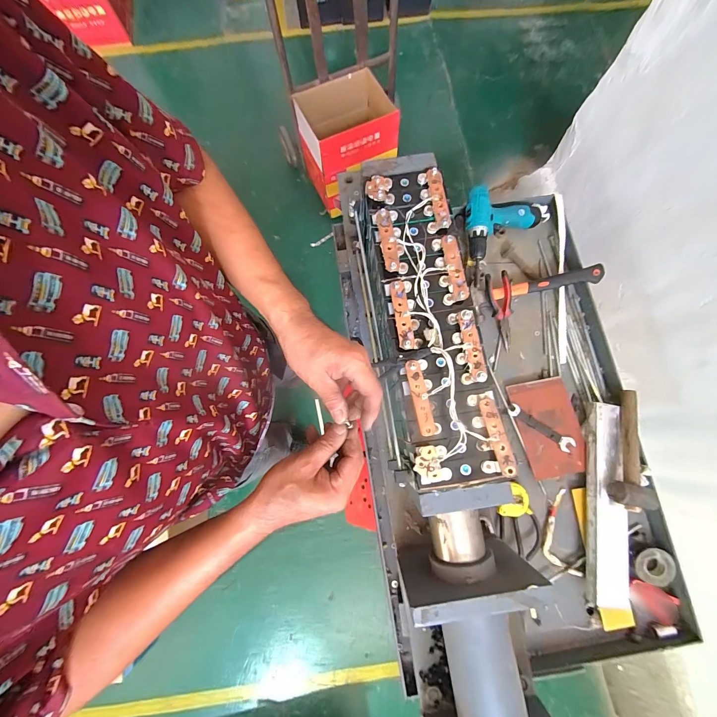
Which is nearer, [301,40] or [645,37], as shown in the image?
[645,37]

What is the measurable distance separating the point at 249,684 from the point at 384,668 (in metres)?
0.544

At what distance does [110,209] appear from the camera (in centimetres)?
19.5

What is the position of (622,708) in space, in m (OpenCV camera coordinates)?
(1.012, 1.345, 1.184)

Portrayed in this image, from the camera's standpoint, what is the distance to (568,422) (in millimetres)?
707

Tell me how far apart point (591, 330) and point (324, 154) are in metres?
1.126

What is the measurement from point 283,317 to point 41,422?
0.210 metres

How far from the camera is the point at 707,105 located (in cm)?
93.8

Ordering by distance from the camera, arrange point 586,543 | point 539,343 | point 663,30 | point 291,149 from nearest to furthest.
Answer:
point 586,543 → point 539,343 → point 663,30 → point 291,149

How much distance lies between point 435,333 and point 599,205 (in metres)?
1.354

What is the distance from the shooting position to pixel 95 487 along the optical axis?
18.8 centimetres

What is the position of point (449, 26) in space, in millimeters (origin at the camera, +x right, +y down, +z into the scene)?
(526, -1919, 1783)

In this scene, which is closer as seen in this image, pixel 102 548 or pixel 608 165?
pixel 102 548

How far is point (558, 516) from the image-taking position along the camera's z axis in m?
0.688

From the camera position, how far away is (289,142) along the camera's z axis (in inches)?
59.98

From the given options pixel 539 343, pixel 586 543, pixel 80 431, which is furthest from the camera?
pixel 539 343

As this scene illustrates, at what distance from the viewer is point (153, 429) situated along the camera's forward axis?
223mm

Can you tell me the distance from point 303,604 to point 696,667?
1386 mm

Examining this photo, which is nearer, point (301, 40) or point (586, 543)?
point (586, 543)

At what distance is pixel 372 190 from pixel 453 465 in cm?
44.5

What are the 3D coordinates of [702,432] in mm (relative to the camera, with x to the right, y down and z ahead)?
(1063, 228, 954)

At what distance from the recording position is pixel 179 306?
0.804 ft

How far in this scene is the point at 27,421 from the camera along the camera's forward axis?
15.4cm
